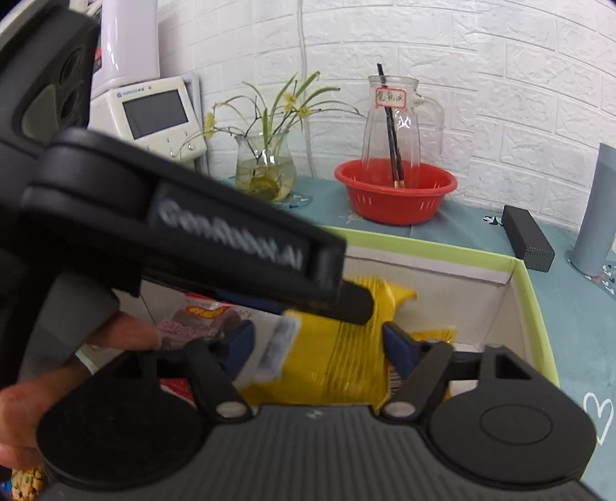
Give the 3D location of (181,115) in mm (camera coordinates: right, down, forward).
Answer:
(-327, -339, 576)

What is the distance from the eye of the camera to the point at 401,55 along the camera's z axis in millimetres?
391

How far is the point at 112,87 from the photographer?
0.435 m

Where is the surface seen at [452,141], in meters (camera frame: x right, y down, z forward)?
(0.237, -0.201, 0.433)

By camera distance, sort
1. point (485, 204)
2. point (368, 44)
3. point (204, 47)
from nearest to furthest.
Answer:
point (368, 44), point (485, 204), point (204, 47)

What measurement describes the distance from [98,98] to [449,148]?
2.428ft

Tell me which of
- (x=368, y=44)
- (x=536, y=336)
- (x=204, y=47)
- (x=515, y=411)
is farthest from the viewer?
(x=204, y=47)

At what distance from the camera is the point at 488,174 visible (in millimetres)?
429

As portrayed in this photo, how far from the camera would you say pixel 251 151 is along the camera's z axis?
468mm

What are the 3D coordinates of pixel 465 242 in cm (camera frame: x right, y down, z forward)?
(20.1, -1.9, 35.2)

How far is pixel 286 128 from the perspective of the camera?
1.470ft

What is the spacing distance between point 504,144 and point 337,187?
0.325 meters

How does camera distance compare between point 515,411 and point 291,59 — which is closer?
point 515,411

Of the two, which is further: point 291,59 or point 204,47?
point 204,47

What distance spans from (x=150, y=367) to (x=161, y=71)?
2.861ft

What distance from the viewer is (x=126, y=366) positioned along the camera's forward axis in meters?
0.068

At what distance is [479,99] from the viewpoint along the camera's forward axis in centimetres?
37.2

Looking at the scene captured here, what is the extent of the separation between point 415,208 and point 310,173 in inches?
11.45

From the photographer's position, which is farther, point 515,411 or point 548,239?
point 548,239

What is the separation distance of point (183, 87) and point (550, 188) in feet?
2.736

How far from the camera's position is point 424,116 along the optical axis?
1.200 feet

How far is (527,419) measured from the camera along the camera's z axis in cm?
4.3

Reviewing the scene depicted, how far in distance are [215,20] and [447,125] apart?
57.5cm
